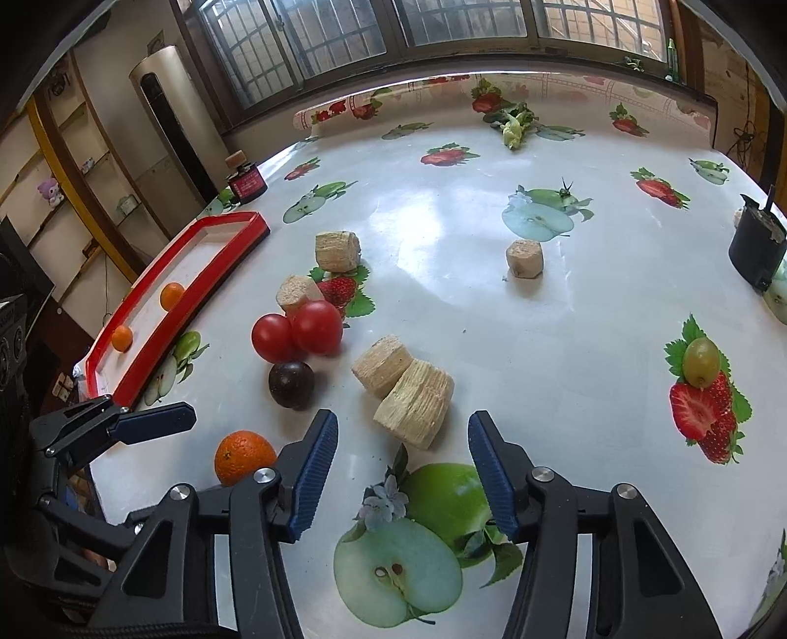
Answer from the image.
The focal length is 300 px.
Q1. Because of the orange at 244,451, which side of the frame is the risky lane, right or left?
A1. left

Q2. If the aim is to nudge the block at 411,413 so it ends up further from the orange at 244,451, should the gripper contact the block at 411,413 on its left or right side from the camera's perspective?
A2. left

